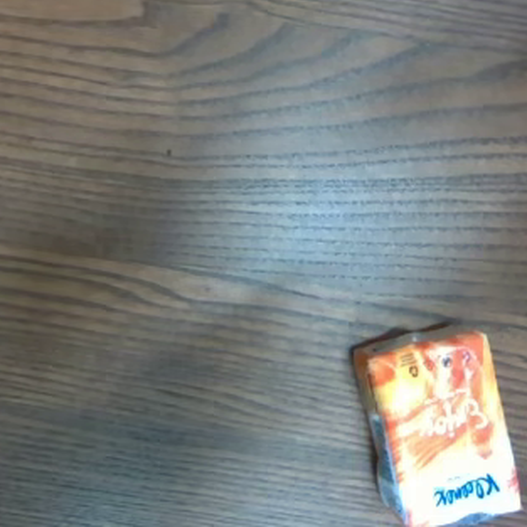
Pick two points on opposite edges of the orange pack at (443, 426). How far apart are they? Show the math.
Actual size ≈ 5.2 cm
Endpoints: (375, 441), (502, 415)
Apparent size = √((502 − 375)² + (441 − 415)²) = 130 px
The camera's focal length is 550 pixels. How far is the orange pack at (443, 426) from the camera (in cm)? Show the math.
Distance from the camera = focal length × actual size ÷ apparent size = 550 × 5.2 ÷ 130 = 22.0 cm
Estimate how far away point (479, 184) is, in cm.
25.3
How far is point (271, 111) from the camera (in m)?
0.25
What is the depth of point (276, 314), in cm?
25.1
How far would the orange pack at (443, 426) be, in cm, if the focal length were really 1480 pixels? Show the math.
Distance from the camera = focal length × actual size ÷ apparent size = 1480 × 5.2 ÷ 130 = 59.2 cm
